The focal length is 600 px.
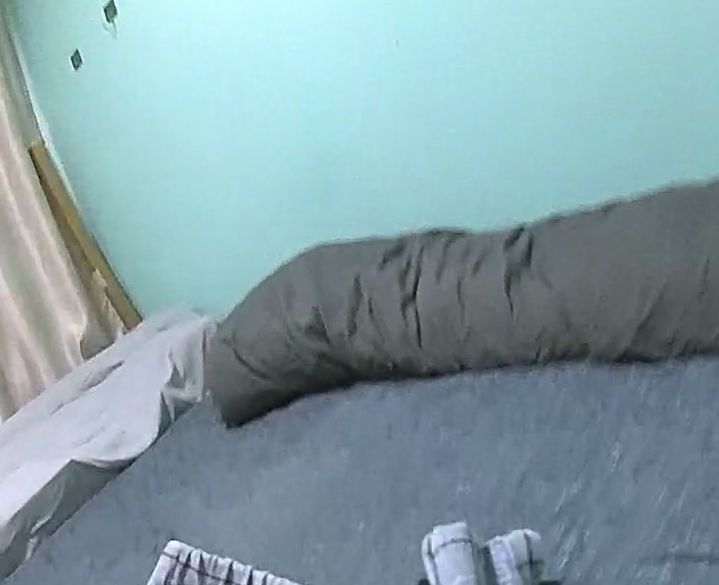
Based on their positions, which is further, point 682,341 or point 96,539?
point 96,539

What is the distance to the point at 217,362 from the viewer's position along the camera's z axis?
116.6cm

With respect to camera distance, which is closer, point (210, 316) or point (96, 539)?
point (96, 539)

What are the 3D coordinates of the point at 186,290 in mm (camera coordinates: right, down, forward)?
(-512, -25, 1753)

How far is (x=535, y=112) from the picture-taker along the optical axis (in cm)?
103.9

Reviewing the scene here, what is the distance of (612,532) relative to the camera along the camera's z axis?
1.603 feet

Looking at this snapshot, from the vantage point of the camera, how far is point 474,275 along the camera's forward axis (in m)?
0.95

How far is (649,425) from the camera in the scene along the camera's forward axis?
610mm

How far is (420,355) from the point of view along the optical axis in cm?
98.0

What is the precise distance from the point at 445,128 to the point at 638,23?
42.0cm

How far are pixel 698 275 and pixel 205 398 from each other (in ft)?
3.66

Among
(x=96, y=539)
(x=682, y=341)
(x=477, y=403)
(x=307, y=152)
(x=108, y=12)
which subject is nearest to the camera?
(x=682, y=341)

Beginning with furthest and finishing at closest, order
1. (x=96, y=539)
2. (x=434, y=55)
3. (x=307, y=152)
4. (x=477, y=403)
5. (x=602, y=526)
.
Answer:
(x=307, y=152)
(x=434, y=55)
(x=96, y=539)
(x=477, y=403)
(x=602, y=526)

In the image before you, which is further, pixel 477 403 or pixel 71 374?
pixel 71 374

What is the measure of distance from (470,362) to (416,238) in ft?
0.91

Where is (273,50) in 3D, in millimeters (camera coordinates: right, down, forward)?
(-212, -556, 1300)

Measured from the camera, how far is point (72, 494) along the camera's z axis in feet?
3.76

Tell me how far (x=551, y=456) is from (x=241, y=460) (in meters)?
0.57

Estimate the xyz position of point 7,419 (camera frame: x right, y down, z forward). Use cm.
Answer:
(-109.0, 30.2, 159.9)

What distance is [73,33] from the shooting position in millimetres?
1659

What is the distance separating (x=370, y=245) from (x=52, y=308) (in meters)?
1.23

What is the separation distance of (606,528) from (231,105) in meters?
1.27

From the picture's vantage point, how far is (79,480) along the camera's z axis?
1165 mm
